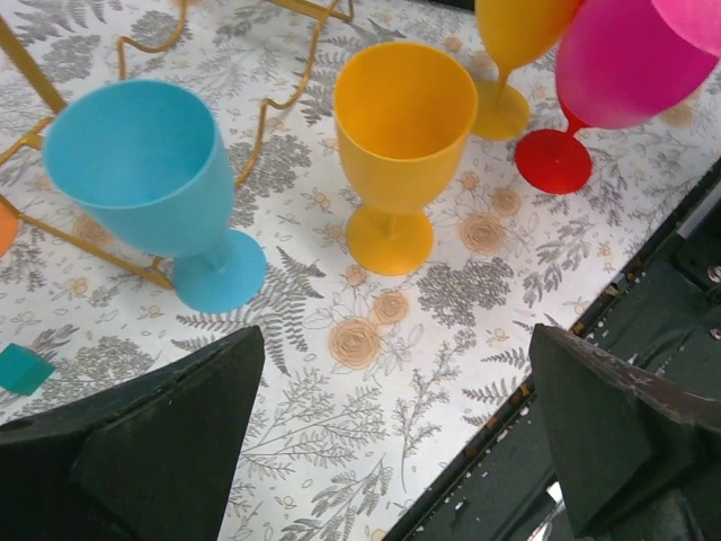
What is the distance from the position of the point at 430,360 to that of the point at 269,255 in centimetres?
15.9

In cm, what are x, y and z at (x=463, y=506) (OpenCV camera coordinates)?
(7.3, 16.6, 33.2)

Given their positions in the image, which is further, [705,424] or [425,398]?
[425,398]

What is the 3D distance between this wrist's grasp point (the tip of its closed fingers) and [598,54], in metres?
0.209

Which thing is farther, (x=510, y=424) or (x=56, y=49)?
(x=56, y=49)

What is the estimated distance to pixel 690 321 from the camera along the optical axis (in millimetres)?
382

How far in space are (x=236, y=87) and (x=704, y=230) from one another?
0.461m

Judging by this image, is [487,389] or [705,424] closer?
[705,424]

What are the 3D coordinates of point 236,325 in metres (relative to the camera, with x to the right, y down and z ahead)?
(-0.096, 0.043, 0.388)

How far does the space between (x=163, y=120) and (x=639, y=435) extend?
0.290 m

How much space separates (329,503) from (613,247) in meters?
0.317

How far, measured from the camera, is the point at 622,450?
3.32 inches

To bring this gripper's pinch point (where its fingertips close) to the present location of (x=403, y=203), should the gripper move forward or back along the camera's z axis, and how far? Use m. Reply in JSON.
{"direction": "forward", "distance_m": 0.150}

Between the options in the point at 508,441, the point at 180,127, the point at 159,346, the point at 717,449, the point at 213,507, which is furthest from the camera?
the point at 159,346

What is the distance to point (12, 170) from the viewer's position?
1.470ft

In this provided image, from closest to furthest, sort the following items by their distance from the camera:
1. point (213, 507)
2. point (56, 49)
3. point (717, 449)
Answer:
point (717, 449)
point (213, 507)
point (56, 49)

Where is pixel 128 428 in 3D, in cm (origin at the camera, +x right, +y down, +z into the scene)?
(-3.8, 2.6, 8.2)

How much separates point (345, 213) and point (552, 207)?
18.9 cm

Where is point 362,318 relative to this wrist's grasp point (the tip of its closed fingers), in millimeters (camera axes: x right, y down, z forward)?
(-8, 18, 241)

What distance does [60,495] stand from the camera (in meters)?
0.066

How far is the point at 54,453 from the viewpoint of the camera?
0.065 metres

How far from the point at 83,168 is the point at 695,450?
299 millimetres

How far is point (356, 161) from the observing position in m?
0.269

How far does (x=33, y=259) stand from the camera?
413mm

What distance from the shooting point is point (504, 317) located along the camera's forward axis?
389 mm

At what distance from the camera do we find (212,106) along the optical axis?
47.7 cm

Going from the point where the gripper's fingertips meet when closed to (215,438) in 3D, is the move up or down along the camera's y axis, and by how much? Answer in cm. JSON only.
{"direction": "down", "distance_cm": 2.0}
